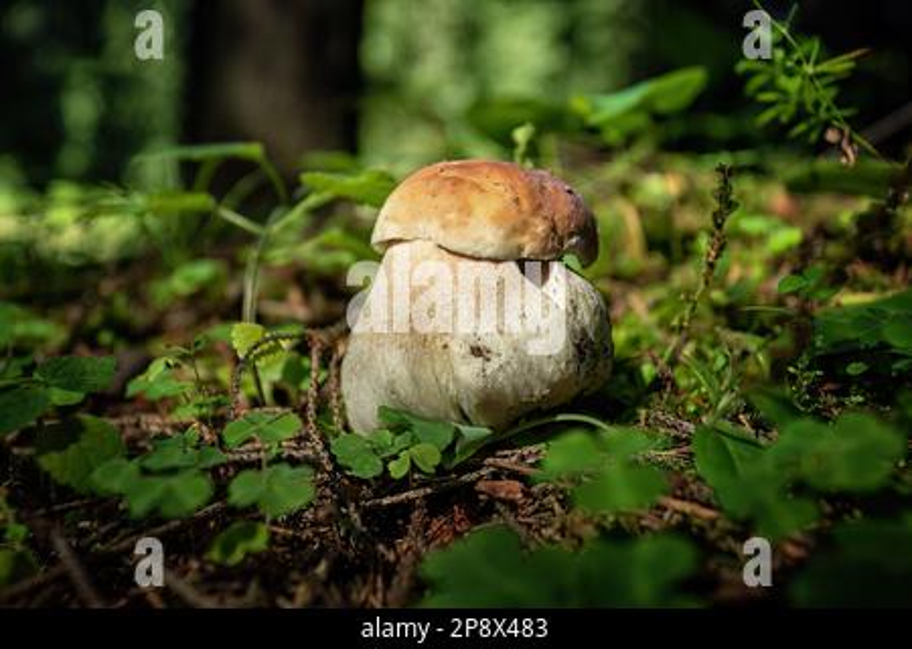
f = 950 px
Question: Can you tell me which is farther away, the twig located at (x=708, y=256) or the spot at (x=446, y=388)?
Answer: twig located at (x=708, y=256)

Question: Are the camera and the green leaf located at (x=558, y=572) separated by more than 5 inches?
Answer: Yes.

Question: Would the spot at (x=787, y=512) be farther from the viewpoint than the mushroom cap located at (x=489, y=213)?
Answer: No.

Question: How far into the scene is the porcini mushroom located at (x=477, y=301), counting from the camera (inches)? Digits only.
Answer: 11.2

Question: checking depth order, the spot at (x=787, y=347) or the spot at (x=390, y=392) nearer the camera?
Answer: spot at (x=390, y=392)

